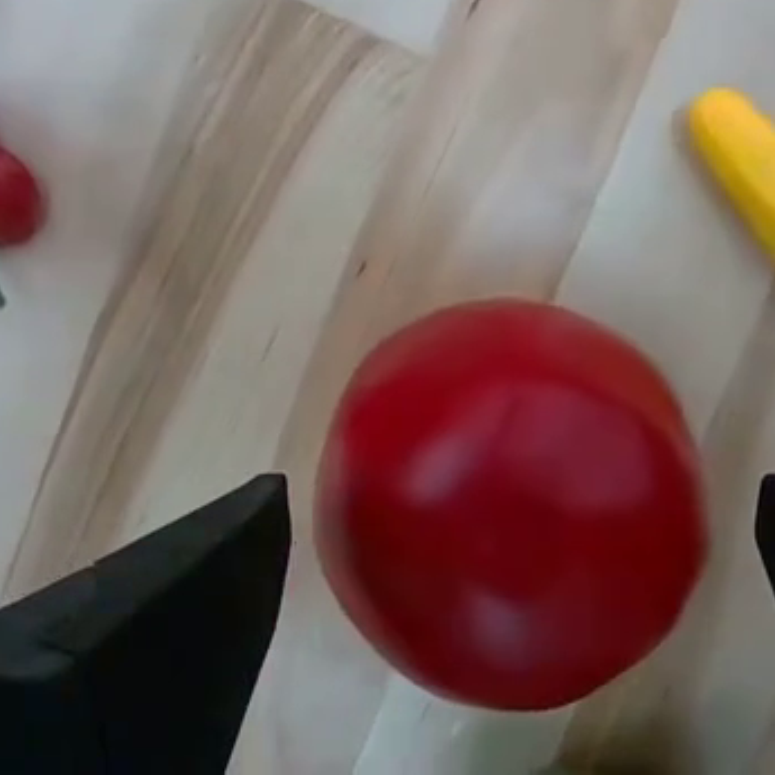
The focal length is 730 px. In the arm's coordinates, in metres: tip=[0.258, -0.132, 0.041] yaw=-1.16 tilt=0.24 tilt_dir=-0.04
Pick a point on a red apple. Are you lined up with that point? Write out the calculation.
Red apple: pixel (511, 502)
Where the gripper would land: (529, 504)
Offset right in the picture ≈ -0.004 m
Offset up in the picture ≈ 0.002 m
Picture right, in the arm's axes = (cos(yaw), sin(yaw)) = (cos(-1.16), sin(-1.16)) = (0.399, -0.917)
Picture up, in the arm's axes = (-sin(yaw), cos(yaw)) = (0.917, 0.399)
Move = offset right × picture right + offset up × picture up = -0.004 × (0.399, -0.917) + 0.002 × (0.917, 0.399) = (0.000, 0.004) m
New position = tip + move = (0.258, -0.132) + (0.000, 0.004) = (0.258, -0.128) m
Length of the move = √(0.000² + 0.004²) = 0.004 m
Lined up (within 0.02 m)? 0.004 < 0.02, so yes
